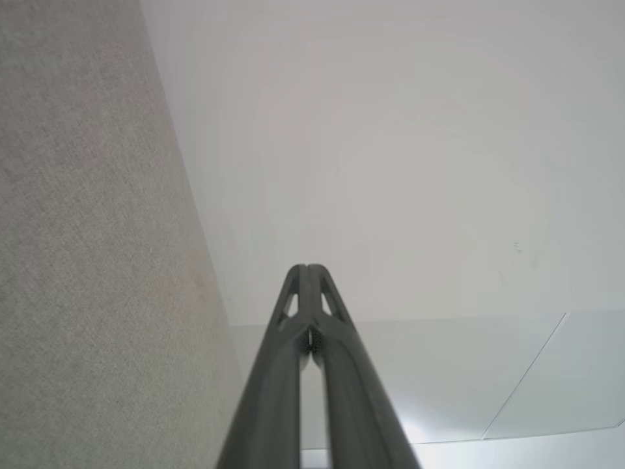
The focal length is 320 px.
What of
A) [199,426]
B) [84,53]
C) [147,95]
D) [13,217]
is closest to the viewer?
[13,217]

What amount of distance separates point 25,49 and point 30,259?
0.358ft

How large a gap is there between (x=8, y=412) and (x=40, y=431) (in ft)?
0.08

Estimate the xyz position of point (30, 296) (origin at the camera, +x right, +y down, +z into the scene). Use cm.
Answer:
(-14.4, 3.2, 15.7)

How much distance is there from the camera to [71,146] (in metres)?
0.19

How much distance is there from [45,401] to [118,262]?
95 millimetres

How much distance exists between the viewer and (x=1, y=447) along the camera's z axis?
141 millimetres

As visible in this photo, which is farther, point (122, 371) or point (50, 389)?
point (122, 371)

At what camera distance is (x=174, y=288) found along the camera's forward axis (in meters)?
0.32

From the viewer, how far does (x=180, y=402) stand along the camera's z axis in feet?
1.07

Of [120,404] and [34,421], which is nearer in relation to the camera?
[34,421]

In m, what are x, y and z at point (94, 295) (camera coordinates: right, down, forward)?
(-0.141, 0.039, 0.202)

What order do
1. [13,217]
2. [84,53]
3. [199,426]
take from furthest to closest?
[199,426], [84,53], [13,217]

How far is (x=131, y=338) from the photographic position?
24.3cm

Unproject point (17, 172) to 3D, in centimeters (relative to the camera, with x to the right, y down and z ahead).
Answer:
(-14.5, -3.0, 14.8)

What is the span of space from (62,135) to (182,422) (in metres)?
0.30

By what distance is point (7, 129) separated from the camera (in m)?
0.14

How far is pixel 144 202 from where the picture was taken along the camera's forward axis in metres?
0.27

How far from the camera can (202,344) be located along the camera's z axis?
1.298ft

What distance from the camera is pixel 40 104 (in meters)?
0.16

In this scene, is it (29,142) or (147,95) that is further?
(147,95)

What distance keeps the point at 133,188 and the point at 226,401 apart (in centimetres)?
39.4

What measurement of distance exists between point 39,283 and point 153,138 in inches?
7.05
